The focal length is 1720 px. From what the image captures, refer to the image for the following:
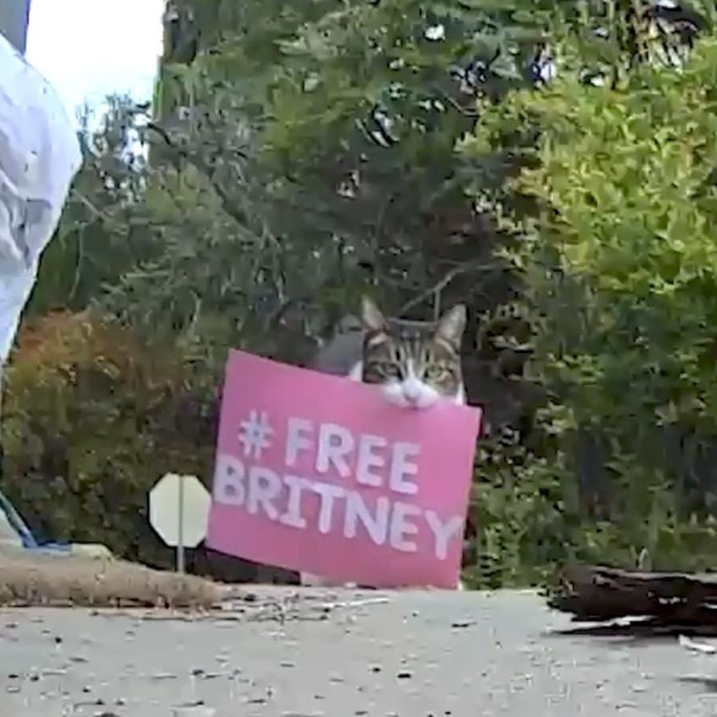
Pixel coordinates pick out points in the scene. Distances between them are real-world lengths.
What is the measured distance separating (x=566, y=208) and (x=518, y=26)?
829 millimetres

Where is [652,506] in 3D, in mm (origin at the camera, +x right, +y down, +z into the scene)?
(661, 333, 3891)

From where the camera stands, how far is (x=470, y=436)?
325cm

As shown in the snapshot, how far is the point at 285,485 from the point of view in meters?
3.31

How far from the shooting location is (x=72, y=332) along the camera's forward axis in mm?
5438

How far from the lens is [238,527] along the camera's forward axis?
3.35 meters

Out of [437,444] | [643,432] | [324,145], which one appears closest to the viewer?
[437,444]

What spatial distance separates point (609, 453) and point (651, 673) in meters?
3.22

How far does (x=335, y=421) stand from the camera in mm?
3284

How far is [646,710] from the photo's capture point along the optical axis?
30.4 inches

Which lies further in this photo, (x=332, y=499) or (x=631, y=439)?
(x=631, y=439)

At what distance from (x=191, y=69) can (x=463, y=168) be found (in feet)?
3.89

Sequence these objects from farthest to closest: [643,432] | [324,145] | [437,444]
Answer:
[324,145] > [643,432] > [437,444]

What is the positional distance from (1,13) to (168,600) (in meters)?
1.18

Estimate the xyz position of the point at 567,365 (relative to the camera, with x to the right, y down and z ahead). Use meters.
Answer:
(0.47, 0.02, 3.92)

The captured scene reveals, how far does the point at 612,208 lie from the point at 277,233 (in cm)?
141

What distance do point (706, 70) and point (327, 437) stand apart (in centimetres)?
120

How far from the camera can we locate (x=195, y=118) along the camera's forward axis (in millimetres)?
5185

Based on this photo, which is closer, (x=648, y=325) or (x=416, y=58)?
(x=648, y=325)

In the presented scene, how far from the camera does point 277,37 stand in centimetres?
488

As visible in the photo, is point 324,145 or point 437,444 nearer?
point 437,444

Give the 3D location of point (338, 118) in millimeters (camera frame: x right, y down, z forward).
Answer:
(-51, -632, 4511)

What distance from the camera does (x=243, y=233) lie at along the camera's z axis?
15.6 feet
